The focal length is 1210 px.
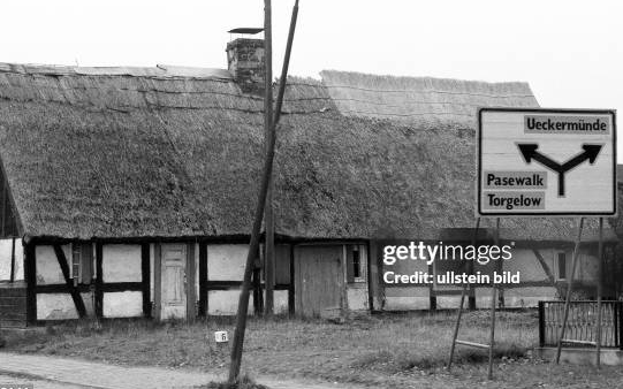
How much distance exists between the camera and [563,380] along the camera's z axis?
54.0 feet

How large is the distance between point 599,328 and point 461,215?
1915cm

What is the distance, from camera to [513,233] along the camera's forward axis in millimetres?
36439

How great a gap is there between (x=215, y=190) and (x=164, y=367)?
11.5 meters

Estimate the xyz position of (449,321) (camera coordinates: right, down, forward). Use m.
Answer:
(3.58, 3.30, 31.27)

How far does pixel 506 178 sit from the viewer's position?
18.1 m

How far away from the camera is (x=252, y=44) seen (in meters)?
37.2

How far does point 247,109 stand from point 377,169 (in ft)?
14.1

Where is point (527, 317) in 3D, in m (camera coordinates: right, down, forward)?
(5.81, 3.29, 32.42)

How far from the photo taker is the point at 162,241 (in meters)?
31.6

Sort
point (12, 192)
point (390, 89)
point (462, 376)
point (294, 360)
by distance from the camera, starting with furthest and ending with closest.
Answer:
point (390, 89), point (12, 192), point (294, 360), point (462, 376)

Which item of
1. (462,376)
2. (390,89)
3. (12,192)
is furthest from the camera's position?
(390,89)

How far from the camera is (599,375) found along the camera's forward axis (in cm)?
1678

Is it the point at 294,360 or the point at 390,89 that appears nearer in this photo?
the point at 294,360

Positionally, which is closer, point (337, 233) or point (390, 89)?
point (337, 233)

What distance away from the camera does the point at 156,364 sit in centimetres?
2253

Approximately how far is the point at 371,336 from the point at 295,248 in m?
9.00

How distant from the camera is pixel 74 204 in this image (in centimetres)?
3051

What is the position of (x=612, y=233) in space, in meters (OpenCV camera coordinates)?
(9.43, 1.21, 37.86)

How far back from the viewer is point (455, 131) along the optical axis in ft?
130

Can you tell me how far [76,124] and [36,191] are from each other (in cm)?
302

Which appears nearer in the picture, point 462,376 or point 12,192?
point 462,376

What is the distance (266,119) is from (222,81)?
265 inches
